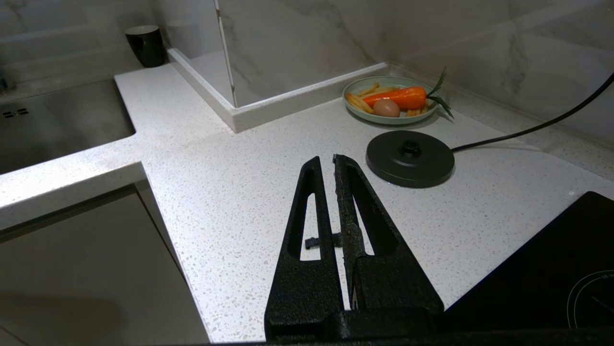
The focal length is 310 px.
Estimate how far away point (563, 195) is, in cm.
44.0
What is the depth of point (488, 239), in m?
0.39
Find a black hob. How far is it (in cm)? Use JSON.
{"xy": [547, 290], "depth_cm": 32.8}
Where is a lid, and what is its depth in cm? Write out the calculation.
Pixel: (410, 157)
Opposite edges: (366, 151), (454, 166)
Size in pixels = √((454 − 366)² + (166 − 151)²) = 89 px
Real size ≈ 13.8 cm
Distance = focal length × real size / size in pixels = 310 × 13.8 / 89 = 48.1 cm
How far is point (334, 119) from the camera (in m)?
0.64
